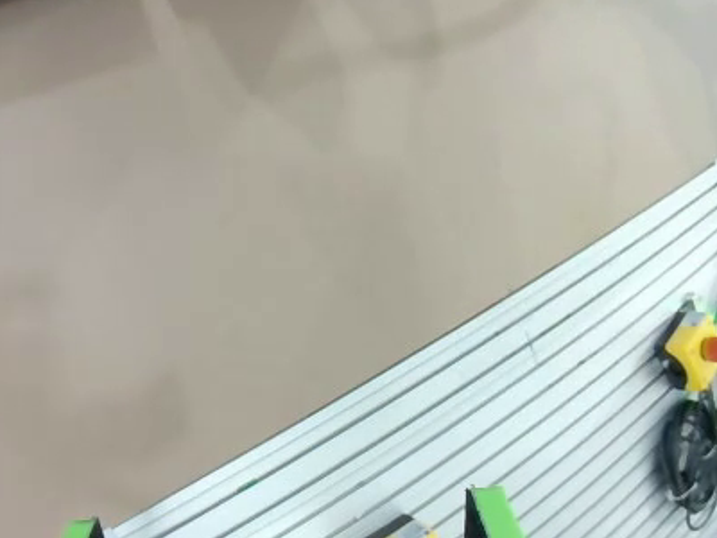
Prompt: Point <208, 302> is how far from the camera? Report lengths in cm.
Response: approximately 41.1cm

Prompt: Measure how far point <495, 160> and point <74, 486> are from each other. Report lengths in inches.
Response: approximately 15.7in

